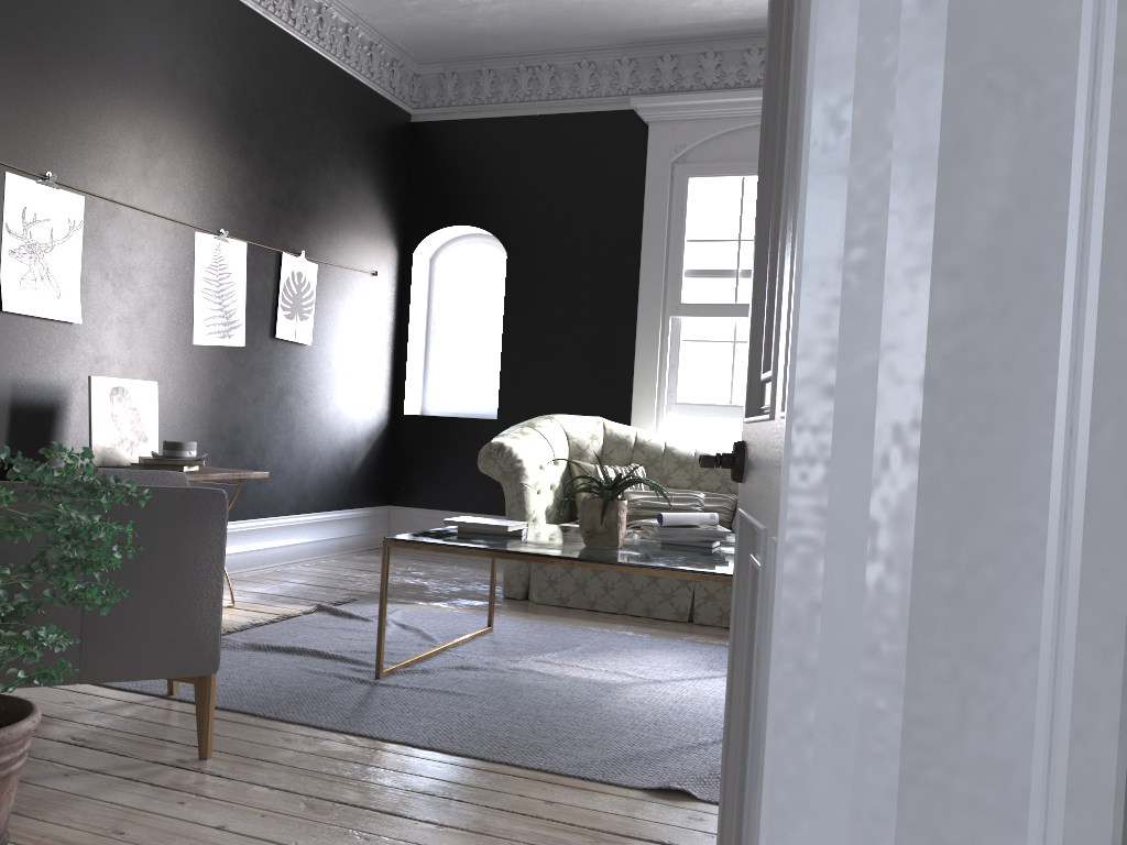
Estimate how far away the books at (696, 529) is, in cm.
423.5
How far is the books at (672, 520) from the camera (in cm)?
425.4
